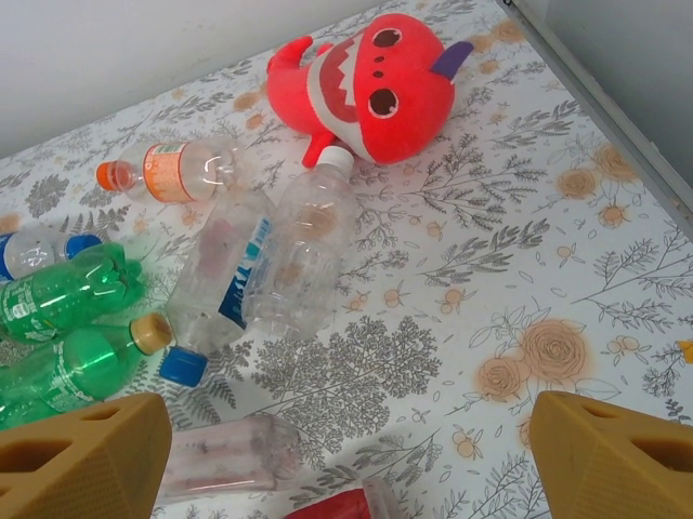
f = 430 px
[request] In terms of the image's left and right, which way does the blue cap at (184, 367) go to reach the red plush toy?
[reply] right
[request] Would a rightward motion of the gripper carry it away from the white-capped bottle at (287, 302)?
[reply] yes
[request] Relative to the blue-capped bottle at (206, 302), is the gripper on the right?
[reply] yes
